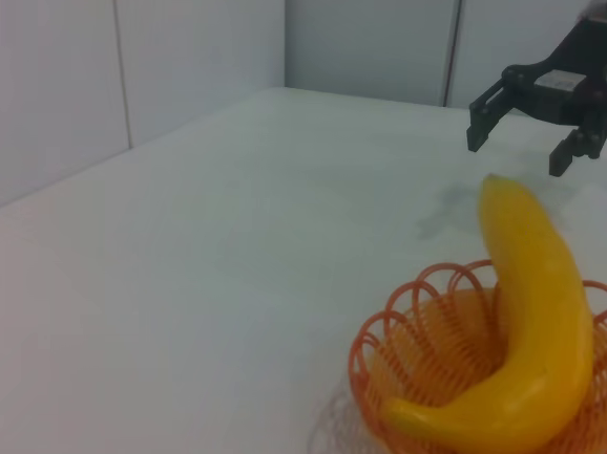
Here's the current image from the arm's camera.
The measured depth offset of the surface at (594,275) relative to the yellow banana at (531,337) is 148 millimetres.
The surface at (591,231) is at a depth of 500 millimetres.
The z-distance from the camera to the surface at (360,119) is 775 millimetres.
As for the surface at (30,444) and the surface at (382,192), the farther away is the surface at (382,192).
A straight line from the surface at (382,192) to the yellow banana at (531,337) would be 291 millimetres long.
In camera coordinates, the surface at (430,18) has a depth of 813 millimetres.
